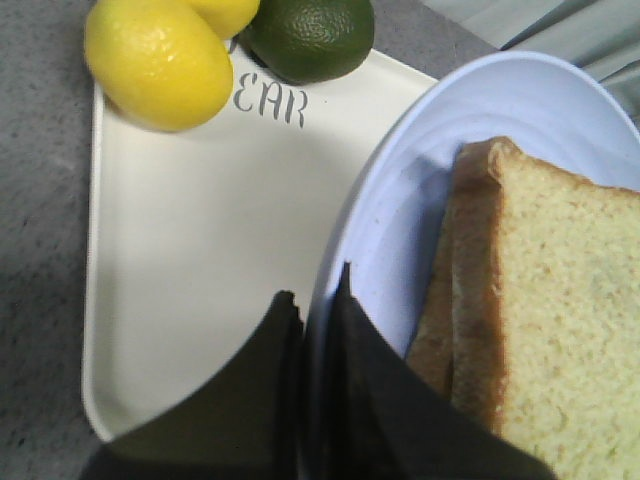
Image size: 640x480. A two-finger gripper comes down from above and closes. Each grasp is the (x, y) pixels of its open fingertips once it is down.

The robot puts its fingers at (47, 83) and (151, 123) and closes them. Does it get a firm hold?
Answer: No

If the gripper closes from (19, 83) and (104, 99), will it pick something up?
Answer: No

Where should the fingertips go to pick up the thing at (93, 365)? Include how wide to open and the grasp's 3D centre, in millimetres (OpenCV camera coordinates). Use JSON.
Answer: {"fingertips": [[51, 249], [120, 250]], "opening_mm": 28, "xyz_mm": [-101, 13, 215]}

